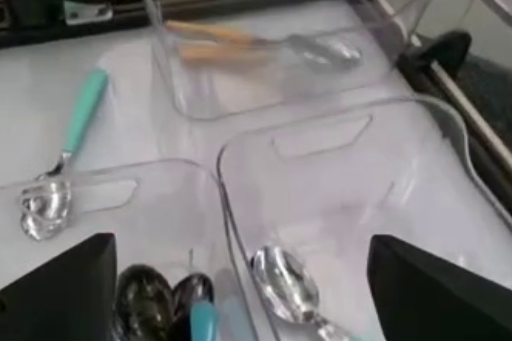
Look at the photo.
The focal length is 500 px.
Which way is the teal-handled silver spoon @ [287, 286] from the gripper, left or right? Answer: It's right for the teal-handled silver spoon @ [287, 286].
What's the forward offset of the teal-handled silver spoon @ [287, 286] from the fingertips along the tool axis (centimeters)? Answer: 20.9 centimeters.
